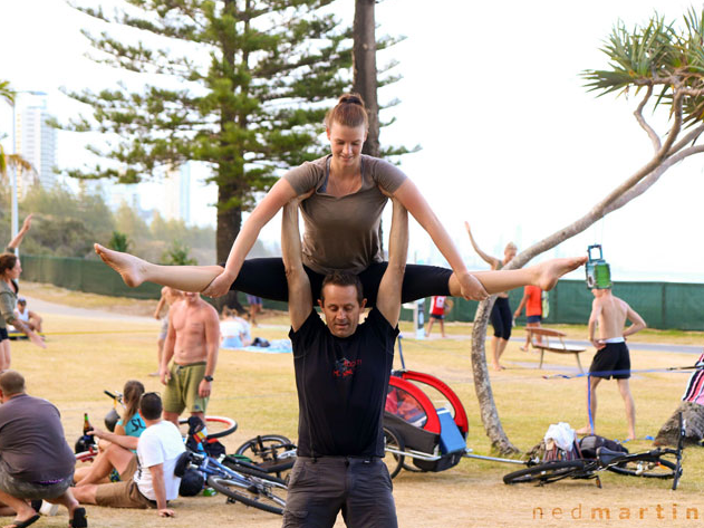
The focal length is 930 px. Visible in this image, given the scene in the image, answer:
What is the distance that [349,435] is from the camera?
405cm

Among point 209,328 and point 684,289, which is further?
point 684,289

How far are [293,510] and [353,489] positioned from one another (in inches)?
10.6

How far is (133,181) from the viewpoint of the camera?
3013 centimetres

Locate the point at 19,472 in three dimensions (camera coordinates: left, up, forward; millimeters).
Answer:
(2315, -1453, 6434)

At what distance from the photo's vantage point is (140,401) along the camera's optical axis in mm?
7420

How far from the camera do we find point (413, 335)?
84.1ft

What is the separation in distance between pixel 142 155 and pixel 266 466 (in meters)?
23.0

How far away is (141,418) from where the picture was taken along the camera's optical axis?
7.80 metres

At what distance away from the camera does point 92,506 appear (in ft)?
24.3

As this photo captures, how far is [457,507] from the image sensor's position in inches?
293

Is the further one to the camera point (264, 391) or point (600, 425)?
point (264, 391)

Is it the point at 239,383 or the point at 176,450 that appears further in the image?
the point at 239,383

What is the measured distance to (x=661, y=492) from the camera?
26.4 ft

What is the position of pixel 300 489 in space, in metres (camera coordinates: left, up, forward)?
(0.22, -0.98, 4.04)

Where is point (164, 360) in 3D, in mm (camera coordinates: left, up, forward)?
(1933, -989, 9544)

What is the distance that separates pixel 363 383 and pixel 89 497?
4.18 metres

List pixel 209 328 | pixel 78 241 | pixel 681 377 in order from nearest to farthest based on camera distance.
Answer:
pixel 209 328, pixel 681 377, pixel 78 241

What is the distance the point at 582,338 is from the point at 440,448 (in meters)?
18.3

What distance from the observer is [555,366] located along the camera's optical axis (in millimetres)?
18596

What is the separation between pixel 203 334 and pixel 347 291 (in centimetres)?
536

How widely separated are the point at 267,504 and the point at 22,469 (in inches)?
73.8

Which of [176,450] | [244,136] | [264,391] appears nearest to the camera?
[176,450]
